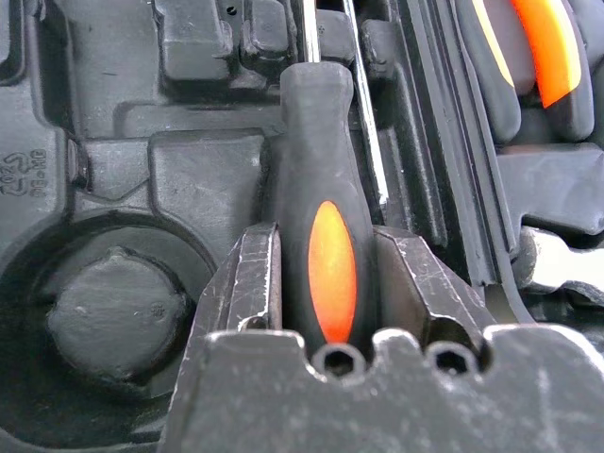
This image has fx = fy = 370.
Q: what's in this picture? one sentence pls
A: A gripper's jaws are on either side of a black and orange screwdriver handle, over a black moulded tool case with other tools in it.
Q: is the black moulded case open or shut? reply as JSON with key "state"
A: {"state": "open"}
Q: Estimate the distance between the camera and the surface at (251, 63). Round it.
A: 12 centimeters from the camera.
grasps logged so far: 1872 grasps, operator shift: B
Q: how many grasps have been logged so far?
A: 1872 grasps
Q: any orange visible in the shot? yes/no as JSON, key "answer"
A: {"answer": "yes"}
